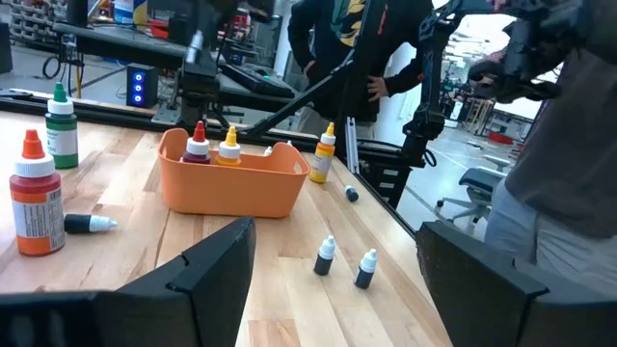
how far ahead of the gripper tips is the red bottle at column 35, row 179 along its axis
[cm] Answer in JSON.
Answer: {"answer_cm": 16.8}
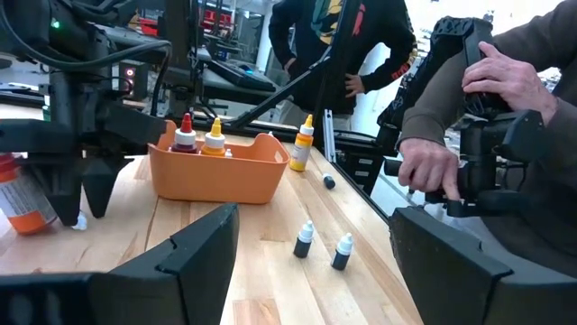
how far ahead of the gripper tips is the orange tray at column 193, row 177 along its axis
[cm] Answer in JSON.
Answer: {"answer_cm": 28.8}
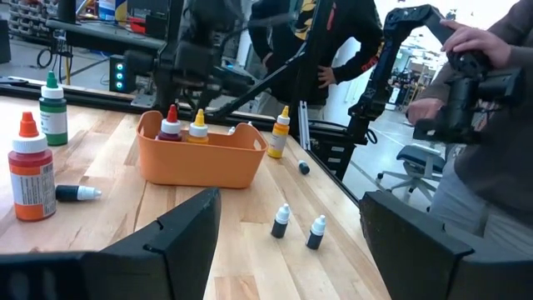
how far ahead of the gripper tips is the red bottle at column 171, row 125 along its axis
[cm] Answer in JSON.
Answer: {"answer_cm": 32.1}
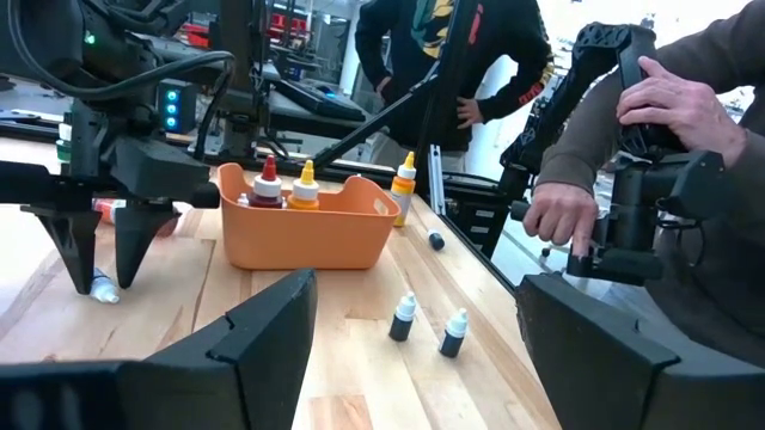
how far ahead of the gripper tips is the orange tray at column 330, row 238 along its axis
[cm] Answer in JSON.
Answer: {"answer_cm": 31.0}
